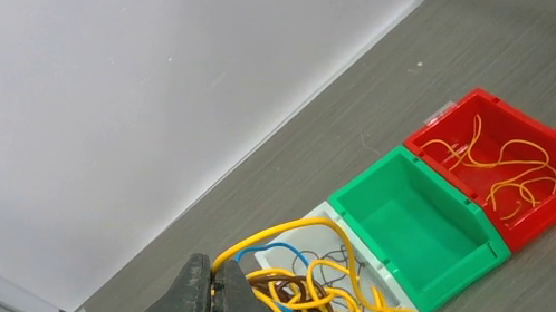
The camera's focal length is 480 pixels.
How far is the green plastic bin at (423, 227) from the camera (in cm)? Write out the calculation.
Actual size ≈ 18.2 cm
Edges: (372, 166), (470, 283)
Apparent size = √((470 - 372)² + (283 - 166)²) = 153 px
Depth = focal length × actual size / apparent size = 480 × 18.2 / 153 = 57.1 cm
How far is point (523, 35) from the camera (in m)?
0.714
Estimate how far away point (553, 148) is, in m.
0.544
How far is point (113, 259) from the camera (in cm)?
87.8
